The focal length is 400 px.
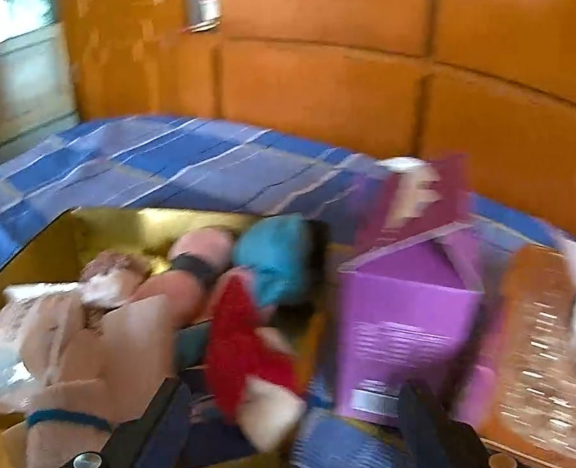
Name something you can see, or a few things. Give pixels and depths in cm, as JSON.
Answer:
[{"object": "glove", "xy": [71, 407], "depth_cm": 16.2}]

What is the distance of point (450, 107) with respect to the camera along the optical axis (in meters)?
0.48

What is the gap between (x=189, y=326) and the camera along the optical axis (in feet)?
0.84

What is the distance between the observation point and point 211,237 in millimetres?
333

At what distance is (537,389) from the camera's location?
0.13m

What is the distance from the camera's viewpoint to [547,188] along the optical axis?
43.6cm

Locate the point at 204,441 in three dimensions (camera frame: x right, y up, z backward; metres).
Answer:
(-0.045, -0.108, -0.184)

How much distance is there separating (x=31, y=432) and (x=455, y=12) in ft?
1.88

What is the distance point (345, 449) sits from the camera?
0.680 ft

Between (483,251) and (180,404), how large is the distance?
0.36 meters

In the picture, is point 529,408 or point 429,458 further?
point 529,408

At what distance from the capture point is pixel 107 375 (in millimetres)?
204

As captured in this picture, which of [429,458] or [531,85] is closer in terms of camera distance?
[429,458]

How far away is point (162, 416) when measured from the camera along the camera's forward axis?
8.6 centimetres

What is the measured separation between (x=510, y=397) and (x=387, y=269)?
76mm

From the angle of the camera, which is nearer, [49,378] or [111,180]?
[49,378]

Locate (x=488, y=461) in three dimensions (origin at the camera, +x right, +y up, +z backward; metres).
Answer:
(0.044, -0.048, -0.067)

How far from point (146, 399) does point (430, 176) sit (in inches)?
7.79
